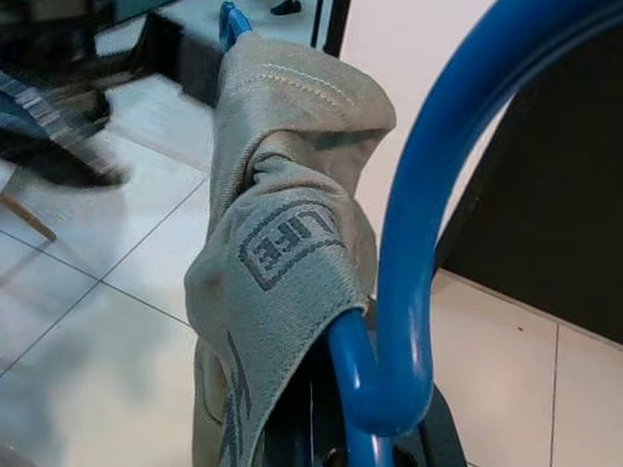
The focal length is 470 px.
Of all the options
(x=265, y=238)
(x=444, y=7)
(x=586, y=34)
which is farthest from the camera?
(x=444, y=7)

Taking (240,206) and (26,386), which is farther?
(26,386)

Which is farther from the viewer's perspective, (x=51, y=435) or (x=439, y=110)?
(x=51, y=435)

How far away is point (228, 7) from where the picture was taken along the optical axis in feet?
0.632

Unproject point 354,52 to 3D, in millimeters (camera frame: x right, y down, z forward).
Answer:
(73, -309, 793)

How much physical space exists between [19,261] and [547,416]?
1.271 metres

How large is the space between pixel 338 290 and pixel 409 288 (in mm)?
17

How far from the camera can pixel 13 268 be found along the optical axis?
1098 millimetres

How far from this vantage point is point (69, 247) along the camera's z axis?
45.91 inches

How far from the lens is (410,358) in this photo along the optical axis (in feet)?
0.198

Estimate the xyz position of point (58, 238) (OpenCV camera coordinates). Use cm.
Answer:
(-64.0, 1.3, 118.1)

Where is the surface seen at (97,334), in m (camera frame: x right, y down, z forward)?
(-0.465, 0.220, 1.015)

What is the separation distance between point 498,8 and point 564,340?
1.304 m

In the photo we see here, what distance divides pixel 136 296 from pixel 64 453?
1.183 ft

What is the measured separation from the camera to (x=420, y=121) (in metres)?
0.065

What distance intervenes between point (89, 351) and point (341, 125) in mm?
995

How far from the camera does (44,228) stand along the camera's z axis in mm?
1172

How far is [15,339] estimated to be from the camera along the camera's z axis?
981 mm

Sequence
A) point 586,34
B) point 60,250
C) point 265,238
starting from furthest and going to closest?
point 60,250 > point 265,238 > point 586,34

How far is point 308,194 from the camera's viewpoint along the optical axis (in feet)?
0.357

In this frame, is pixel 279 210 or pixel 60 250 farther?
pixel 60 250

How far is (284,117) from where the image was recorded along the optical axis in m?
0.150
